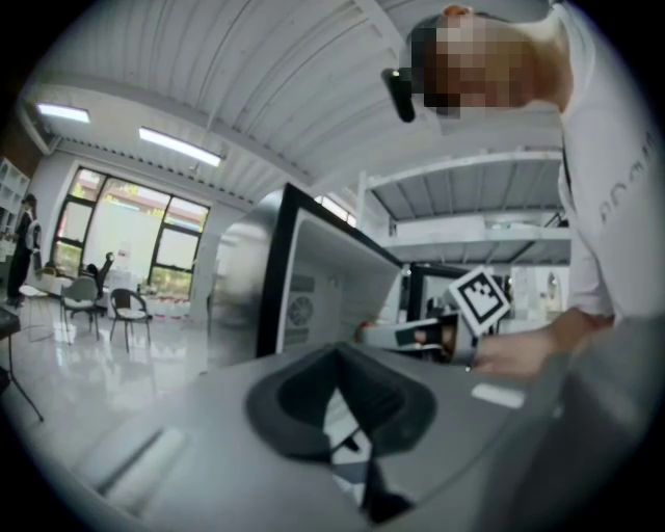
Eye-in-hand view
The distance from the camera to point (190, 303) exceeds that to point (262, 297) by 217.5 centimetres.
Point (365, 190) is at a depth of 98.9 centimetres.
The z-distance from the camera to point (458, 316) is 13.8 centimetres.
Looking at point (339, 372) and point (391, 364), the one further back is point (339, 372).
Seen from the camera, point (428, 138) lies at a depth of 122.0 centimetres.
